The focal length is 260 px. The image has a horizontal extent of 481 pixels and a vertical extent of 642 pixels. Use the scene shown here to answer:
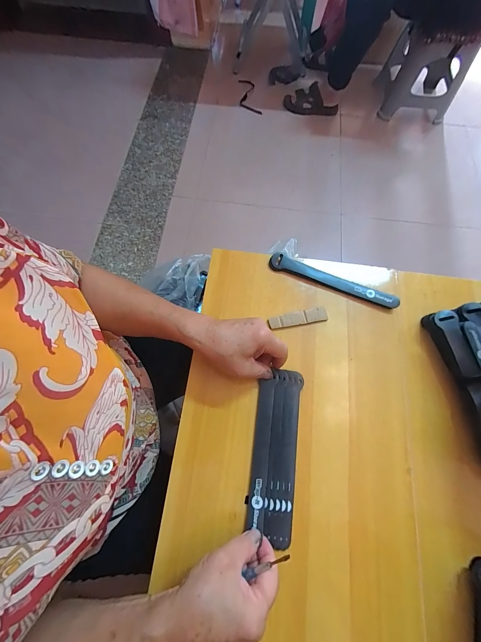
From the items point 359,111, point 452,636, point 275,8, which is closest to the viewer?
point 452,636

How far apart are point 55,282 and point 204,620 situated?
30.6 cm

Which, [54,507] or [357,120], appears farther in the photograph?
[357,120]

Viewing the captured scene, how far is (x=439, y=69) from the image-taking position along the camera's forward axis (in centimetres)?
137.8

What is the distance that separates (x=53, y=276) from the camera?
21.6 centimetres

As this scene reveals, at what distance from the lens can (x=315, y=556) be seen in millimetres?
296

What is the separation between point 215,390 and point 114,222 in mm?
994

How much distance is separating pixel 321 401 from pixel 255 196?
1.02m

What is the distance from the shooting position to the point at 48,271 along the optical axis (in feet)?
0.70

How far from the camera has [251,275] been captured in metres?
0.41

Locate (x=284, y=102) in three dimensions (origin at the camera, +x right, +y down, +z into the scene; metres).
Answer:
(0.242, -1.189, 1.418)

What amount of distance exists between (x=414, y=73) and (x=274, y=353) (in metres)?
1.65

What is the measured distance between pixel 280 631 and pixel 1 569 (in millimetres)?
288

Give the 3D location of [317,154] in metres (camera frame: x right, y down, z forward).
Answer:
(0.354, -0.765, 1.200)

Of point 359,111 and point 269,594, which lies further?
point 359,111

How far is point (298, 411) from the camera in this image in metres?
0.34

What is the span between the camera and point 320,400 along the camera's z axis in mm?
348

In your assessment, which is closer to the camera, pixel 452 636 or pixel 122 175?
pixel 452 636

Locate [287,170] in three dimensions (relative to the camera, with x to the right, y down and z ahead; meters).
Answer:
(0.208, -0.666, 1.157)

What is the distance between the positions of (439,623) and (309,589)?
0.513ft

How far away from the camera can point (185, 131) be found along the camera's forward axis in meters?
1.25

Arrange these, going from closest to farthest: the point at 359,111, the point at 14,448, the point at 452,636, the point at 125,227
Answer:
1. the point at 14,448
2. the point at 452,636
3. the point at 125,227
4. the point at 359,111

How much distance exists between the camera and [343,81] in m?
1.29
